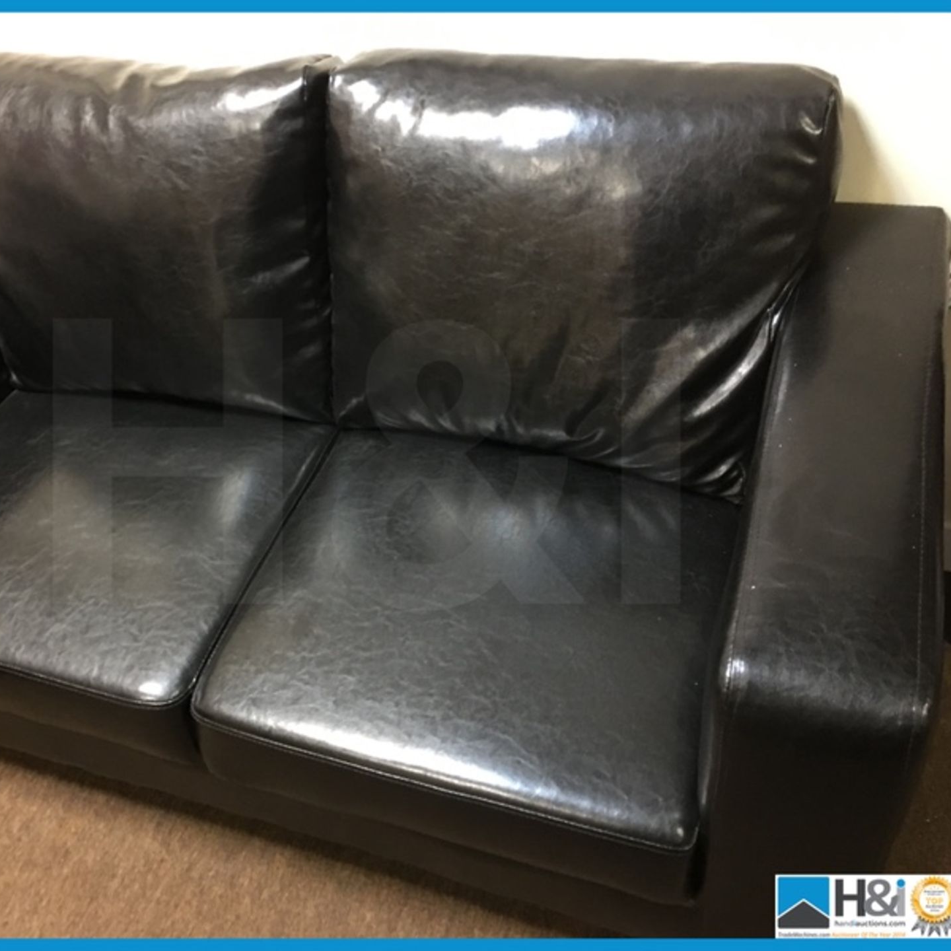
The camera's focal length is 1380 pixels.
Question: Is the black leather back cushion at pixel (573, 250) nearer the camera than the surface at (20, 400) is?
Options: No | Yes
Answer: Yes

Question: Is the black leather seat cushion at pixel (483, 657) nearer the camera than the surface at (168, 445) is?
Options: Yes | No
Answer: Yes

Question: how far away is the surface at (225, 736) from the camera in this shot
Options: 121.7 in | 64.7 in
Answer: 64.7 in

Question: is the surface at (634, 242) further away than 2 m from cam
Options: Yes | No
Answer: No

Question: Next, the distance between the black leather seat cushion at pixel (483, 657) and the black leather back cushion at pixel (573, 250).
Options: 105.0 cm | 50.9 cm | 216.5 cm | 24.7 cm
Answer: 50.9 cm

